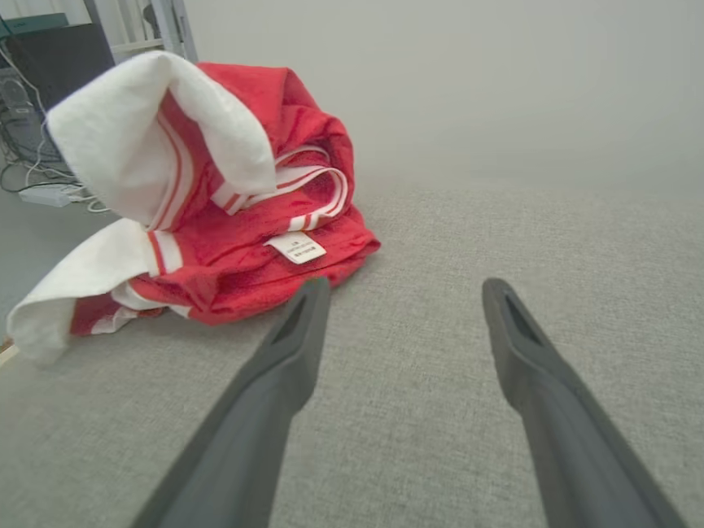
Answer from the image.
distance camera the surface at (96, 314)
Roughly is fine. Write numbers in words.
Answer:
twenty-nine centimetres
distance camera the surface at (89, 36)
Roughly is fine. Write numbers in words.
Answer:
one hundred seventy-two centimetres
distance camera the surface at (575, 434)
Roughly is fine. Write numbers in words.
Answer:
six centimetres
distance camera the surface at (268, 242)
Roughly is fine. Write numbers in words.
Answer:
twenty-five centimetres
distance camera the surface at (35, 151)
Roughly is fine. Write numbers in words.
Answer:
one hundred seventy centimetres
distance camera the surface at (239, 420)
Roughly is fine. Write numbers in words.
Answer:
seven centimetres
